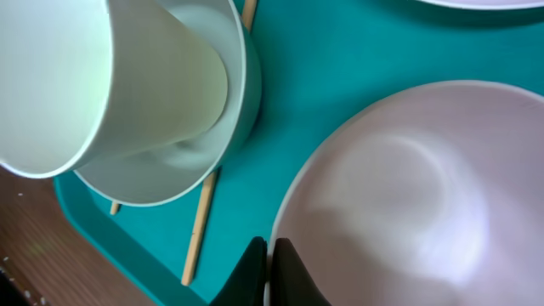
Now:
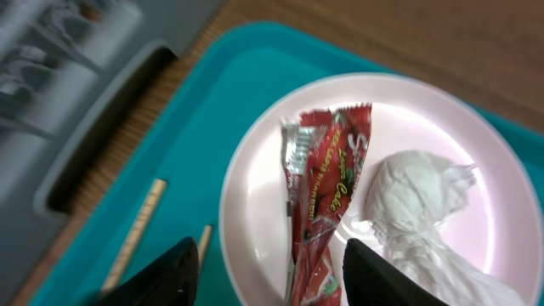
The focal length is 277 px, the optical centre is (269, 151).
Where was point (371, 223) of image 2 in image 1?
out of view
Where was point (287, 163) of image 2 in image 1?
out of view
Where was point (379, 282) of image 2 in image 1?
on the gripper
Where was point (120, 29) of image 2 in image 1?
out of view
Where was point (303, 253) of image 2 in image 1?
out of view
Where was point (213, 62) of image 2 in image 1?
out of view
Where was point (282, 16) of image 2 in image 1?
out of view
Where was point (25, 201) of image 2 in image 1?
out of view
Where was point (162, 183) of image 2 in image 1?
out of view
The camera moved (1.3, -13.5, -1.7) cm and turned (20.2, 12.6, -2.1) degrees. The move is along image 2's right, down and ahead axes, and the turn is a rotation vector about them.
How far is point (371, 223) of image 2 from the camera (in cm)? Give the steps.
Same point in image 1: out of view, so can't triangulate
Depth by eye ≈ 18.6 cm
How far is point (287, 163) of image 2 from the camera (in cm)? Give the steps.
Same point in image 1: out of view, so can't triangulate
Depth by eye ≈ 19.8 cm
